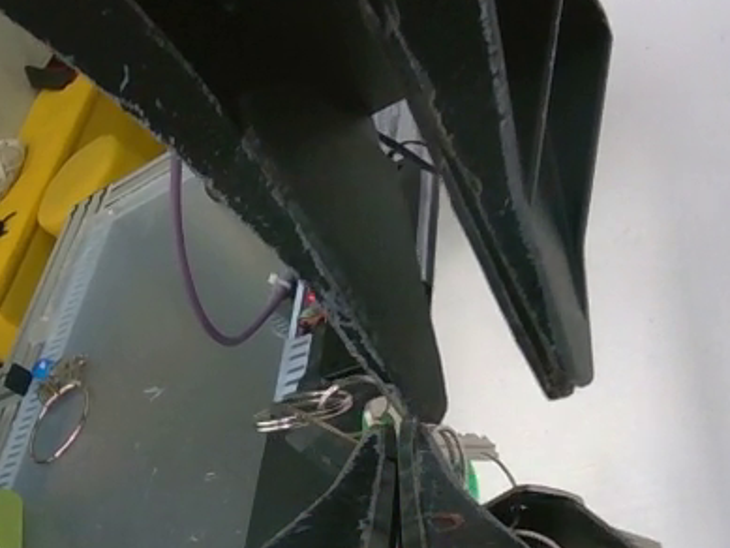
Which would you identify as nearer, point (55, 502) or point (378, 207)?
point (378, 207)

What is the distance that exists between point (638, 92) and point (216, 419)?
1.285ft

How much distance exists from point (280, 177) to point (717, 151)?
0.41 metres

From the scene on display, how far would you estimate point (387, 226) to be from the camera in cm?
17.2

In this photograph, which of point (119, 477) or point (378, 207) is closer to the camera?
point (378, 207)

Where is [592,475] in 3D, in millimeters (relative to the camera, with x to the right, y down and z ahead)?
(117, 104, 404)

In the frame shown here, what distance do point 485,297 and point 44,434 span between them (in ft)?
1.59

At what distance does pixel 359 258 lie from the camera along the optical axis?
0.532 ft

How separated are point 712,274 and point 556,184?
31.3 centimetres

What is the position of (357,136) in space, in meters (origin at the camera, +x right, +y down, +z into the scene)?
(-0.001, -0.028, 0.169)

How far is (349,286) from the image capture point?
0.518 ft

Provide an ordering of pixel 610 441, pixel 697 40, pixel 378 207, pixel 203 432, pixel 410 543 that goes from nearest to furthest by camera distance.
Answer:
pixel 410 543, pixel 378 207, pixel 610 441, pixel 697 40, pixel 203 432

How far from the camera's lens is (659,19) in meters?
0.59

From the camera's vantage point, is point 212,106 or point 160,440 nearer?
point 212,106

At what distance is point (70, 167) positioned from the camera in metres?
2.61

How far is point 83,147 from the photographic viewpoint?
272.0cm

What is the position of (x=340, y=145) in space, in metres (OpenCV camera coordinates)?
(-0.005, -0.025, 0.164)

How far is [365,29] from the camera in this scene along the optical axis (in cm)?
13.8

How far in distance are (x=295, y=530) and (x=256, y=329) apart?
57.7 cm

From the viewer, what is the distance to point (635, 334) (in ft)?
1.45

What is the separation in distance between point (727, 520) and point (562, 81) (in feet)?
0.87

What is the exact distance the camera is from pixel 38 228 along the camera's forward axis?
250.1 cm

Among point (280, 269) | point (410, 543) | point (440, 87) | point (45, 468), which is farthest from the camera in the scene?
point (45, 468)
